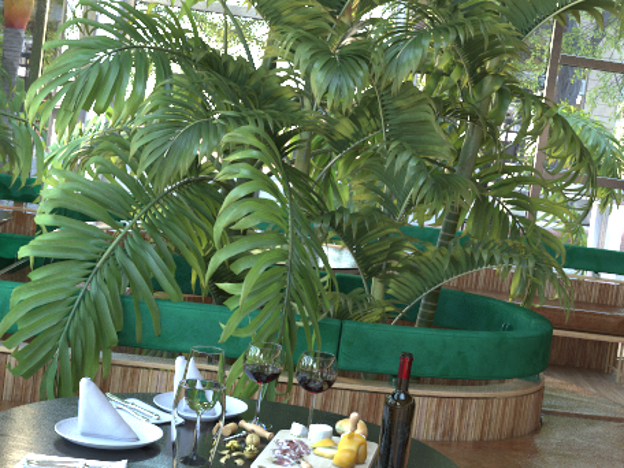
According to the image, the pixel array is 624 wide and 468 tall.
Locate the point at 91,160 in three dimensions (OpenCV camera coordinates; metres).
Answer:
(-0.74, -0.25, 4.24)

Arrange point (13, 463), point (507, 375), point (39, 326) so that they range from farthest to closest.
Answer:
point (507, 375)
point (39, 326)
point (13, 463)

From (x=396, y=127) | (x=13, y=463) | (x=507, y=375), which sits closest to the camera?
(x=13, y=463)

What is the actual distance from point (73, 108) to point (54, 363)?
0.84 meters

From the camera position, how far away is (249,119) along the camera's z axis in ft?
13.7

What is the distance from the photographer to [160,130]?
4093mm

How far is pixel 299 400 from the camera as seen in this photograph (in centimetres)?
415

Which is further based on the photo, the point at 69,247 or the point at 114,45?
the point at 114,45

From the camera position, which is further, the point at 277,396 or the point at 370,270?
the point at 370,270

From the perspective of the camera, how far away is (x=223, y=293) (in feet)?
16.9

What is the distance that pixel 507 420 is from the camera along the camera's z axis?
14.2 ft

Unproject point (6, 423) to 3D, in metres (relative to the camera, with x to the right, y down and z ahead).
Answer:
(-0.67, 0.42, 2.84)

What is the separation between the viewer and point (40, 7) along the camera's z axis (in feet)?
15.6

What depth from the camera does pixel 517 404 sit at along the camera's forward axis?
4.35m

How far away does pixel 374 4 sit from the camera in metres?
8.31

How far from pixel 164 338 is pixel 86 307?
282 mm

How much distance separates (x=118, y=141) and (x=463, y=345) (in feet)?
4.56

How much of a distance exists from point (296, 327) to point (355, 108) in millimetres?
1095

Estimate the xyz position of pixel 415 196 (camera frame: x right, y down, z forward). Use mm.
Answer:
(345, -126, 4053)

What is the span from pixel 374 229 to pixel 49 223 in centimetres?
119

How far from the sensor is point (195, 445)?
248 centimetres

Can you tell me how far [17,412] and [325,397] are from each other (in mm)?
1412

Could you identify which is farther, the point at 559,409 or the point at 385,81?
the point at 559,409
